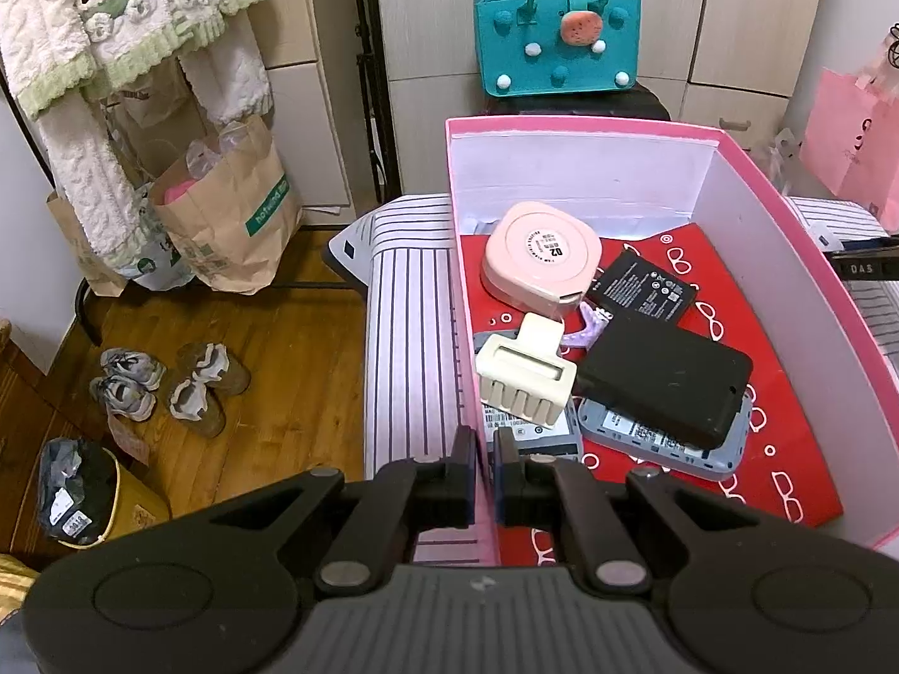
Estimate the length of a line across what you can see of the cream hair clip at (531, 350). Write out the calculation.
Actual size ≈ 5.8 cm
Edge pixels: (508, 413), (545, 317)
Apparent size = √((545 − 508)² + (413 − 317)²) = 103 px
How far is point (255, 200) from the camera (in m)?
0.926
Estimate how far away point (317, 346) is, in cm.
111.6
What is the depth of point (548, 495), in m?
0.096
